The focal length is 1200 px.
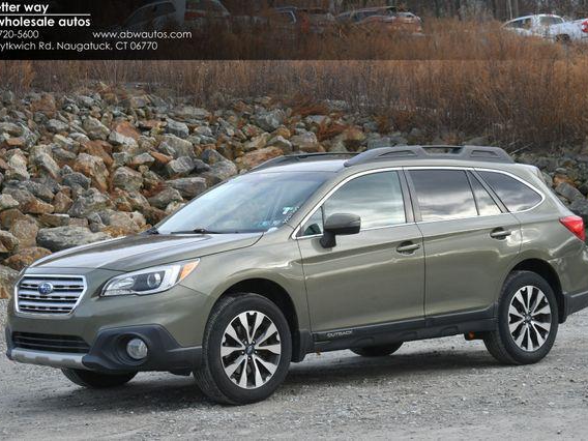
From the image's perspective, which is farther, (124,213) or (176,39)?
(176,39)

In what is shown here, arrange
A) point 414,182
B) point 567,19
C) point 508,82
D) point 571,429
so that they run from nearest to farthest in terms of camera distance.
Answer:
1. point 571,429
2. point 414,182
3. point 508,82
4. point 567,19

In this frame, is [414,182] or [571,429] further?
[414,182]

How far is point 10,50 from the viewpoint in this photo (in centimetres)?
2857

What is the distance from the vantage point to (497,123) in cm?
2721

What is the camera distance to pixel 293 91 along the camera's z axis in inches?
1168

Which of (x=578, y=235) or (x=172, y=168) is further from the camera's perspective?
(x=172, y=168)

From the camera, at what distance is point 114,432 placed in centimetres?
756

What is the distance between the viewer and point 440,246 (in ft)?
30.6

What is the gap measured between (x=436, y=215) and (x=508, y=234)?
29.6 inches

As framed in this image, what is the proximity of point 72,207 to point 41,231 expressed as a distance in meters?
1.88

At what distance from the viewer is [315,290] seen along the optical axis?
860 cm

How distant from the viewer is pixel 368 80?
96.1 feet

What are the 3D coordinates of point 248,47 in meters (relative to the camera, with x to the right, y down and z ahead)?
(-1.16, -4.45, 30.76)

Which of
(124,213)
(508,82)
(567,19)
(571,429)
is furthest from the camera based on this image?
(567,19)

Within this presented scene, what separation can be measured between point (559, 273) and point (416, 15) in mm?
25064

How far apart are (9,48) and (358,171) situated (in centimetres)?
2116

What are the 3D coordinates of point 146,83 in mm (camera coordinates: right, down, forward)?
(-3657, -3400, 29691)

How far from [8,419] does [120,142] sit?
17344 millimetres

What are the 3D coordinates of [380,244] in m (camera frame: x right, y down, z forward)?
(0.65, 0.18, 8.96)

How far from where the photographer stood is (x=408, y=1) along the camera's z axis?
4111 centimetres

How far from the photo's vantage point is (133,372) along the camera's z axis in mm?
8201

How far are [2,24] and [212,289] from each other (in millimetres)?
21833
